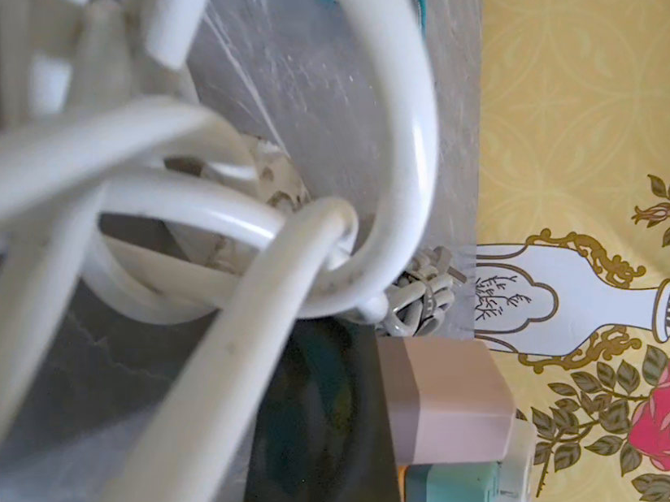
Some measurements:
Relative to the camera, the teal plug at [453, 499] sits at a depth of two hundred ninety-one millimetres.
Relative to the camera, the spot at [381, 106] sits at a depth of seventy-three millimetres.
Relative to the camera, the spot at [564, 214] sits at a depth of six hundred fifty-eight millimetres.
